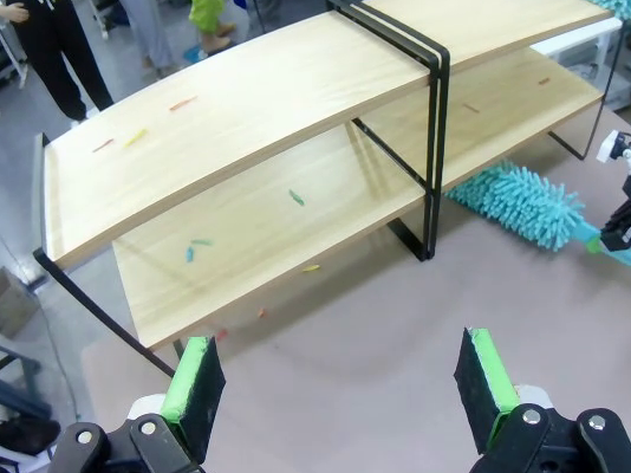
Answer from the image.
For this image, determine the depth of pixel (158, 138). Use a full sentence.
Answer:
In this image, the depth of pixel (158, 138) is roughly 40.2 cm.
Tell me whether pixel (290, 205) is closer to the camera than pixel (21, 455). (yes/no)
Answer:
yes
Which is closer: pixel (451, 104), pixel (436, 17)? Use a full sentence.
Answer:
From the camera's viewpoint, the closer of pixel (451, 104) and pixel (436, 17) is pixel (436, 17).
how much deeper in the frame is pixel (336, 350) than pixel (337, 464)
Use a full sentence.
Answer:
Compared with pixel (337, 464), pixel (336, 350) is farther from the lens by 9.5 cm.
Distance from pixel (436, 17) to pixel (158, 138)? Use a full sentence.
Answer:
The vector from pixel (158, 138) to pixel (436, 17) has a length of 35.1 cm.
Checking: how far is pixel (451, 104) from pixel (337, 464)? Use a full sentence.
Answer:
The straight-line distance between pixel (451, 104) and pixel (337, 464) is 55.2 cm.
